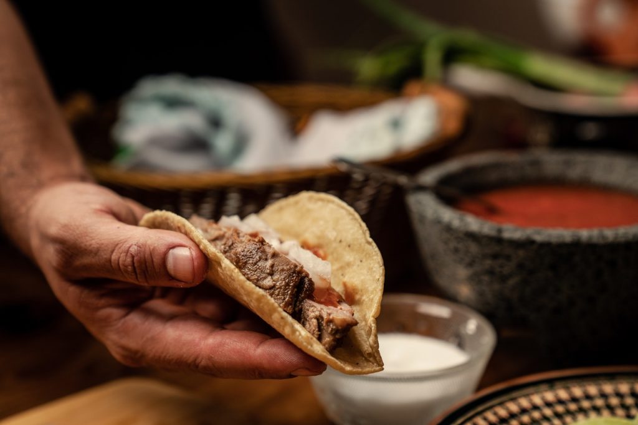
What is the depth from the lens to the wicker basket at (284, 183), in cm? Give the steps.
Edge pixels: (66, 118), (468, 112)
Physical size across the view ≈ 25.3 cm
Size in pixels = √((468 - 66)² + (118 - 112)²) = 402 px
Focal length ≈ 1370 px
Distance from the camera = focal length × physical size / size in pixels = 1370 × 25.3 / 402 = 86.2 cm
